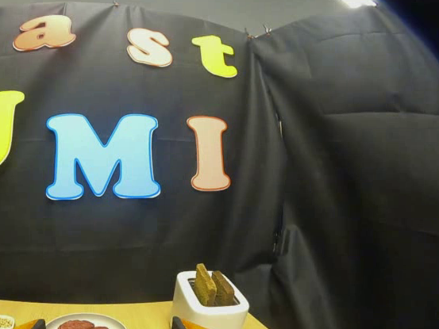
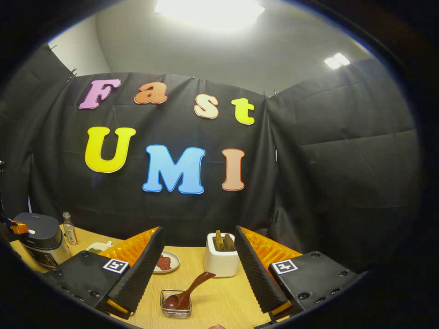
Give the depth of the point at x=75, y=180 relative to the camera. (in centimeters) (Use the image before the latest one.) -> It's 68.1 centimetres away.
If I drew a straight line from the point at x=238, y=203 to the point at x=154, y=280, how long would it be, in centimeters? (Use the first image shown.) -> About 45.3 centimetres, straight-line.
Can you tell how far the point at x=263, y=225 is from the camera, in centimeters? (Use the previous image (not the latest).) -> I'd say 99.8 centimetres.
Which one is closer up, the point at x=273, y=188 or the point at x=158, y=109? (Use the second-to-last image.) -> It's the point at x=158, y=109.
